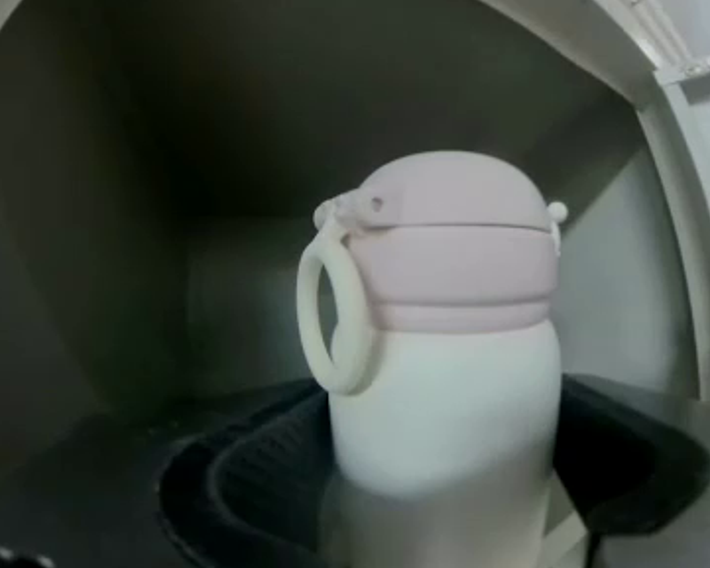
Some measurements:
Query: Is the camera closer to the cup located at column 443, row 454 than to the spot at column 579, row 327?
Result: yep
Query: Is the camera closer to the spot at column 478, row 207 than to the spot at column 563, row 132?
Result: yep
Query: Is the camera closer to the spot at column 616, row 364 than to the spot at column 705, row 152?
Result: nope
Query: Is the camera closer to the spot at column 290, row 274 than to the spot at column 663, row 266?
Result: nope
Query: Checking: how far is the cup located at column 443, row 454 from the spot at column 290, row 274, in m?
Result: ~0.358 m
